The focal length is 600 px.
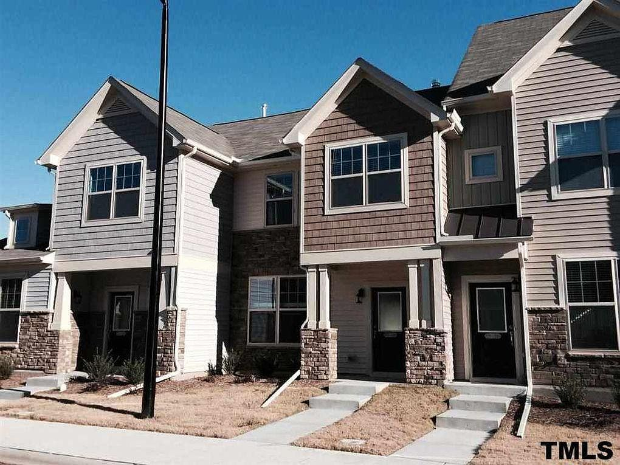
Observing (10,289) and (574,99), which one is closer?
(574,99)

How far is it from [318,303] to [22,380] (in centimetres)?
837

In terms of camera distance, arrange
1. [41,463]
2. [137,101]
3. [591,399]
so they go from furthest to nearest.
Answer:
[137,101]
[591,399]
[41,463]

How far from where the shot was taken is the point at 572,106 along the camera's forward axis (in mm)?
12742

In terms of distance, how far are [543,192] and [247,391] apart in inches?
307

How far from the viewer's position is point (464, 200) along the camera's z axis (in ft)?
45.7

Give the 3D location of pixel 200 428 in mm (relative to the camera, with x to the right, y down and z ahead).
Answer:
(-1777, 3187, 9703)

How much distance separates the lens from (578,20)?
42.3ft

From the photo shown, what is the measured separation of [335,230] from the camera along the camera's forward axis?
46.7 feet

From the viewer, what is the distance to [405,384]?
12.7 m

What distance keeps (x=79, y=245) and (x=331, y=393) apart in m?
8.54

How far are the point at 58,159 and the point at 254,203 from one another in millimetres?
5906

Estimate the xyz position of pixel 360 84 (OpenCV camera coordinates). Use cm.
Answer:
(123, -362, 1461)

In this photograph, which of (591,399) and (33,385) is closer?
(591,399)

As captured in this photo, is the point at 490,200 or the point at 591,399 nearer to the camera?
the point at 591,399

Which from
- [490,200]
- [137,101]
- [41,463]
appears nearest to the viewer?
[41,463]

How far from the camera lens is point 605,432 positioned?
9.16m

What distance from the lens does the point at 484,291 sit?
13.7m

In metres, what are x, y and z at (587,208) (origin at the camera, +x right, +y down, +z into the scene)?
(5.69, -0.49, 12.22)

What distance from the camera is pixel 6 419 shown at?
11016mm

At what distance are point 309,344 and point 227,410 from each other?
3.17 m

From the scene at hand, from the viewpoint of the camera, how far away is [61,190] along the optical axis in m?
17.3

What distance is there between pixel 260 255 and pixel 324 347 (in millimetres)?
4146
